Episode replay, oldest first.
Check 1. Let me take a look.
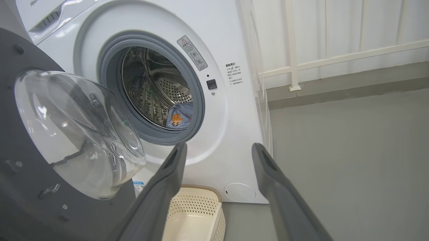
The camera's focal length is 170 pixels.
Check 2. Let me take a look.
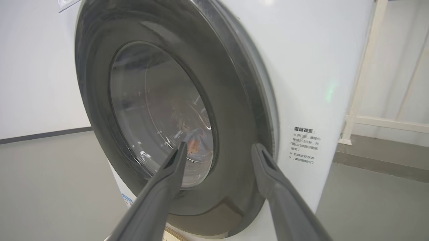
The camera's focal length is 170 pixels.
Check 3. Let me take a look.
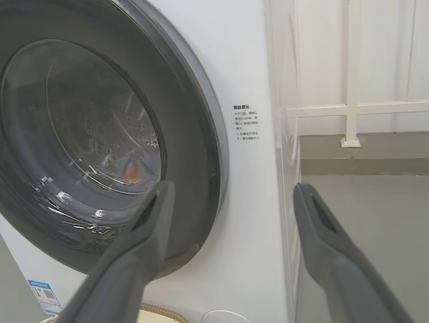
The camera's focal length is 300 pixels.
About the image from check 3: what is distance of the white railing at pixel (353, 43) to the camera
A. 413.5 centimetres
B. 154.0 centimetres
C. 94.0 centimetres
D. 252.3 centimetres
C.
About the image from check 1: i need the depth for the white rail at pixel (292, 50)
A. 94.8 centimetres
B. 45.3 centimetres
A.
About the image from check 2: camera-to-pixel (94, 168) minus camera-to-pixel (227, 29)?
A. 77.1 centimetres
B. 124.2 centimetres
A.
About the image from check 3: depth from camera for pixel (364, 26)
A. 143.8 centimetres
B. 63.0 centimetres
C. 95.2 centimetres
C.
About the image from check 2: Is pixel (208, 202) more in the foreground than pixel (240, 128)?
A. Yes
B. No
B.
